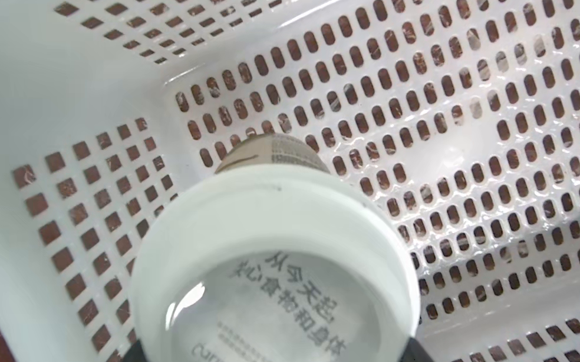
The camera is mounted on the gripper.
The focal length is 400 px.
### The spot at (x=286, y=130) and the spot at (x=46, y=321): which one is nearer to the camera?
a. the spot at (x=286, y=130) b. the spot at (x=46, y=321)
b. the spot at (x=46, y=321)

### Now determine: the spot at (x=139, y=348) or the spot at (x=306, y=45), which is farther from the camera?
a. the spot at (x=139, y=348) b. the spot at (x=306, y=45)
b. the spot at (x=306, y=45)

### Which has the larger depth value, the spot at (x=408, y=164) or the spot at (x=161, y=268)?
a. the spot at (x=408, y=164) b. the spot at (x=161, y=268)
a. the spot at (x=408, y=164)

